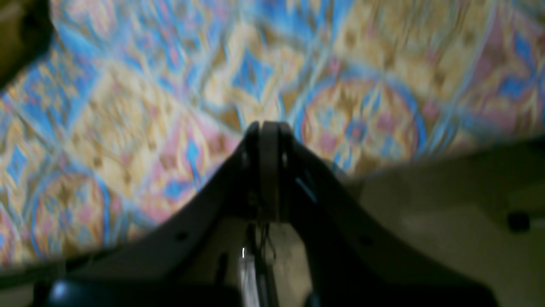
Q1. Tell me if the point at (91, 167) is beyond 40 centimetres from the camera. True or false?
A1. false

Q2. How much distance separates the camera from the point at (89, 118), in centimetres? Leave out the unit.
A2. 21.2

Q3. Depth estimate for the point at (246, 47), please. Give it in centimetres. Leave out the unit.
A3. 19.3

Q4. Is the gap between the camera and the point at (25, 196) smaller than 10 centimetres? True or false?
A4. false

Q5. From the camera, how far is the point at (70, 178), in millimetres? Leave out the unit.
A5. 206

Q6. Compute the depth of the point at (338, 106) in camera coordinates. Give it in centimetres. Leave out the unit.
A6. 17.3

